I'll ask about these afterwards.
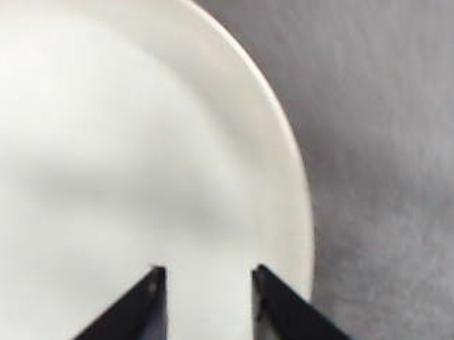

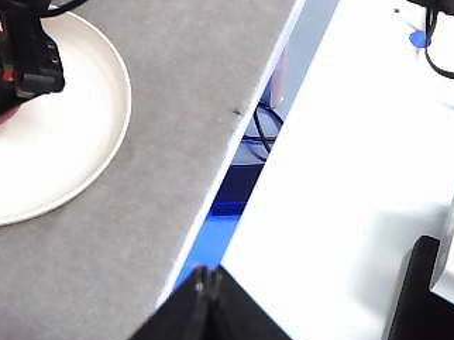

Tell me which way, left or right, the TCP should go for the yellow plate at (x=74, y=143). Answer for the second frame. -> My answer: left.
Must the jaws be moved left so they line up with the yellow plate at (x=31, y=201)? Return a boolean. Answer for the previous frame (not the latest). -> True
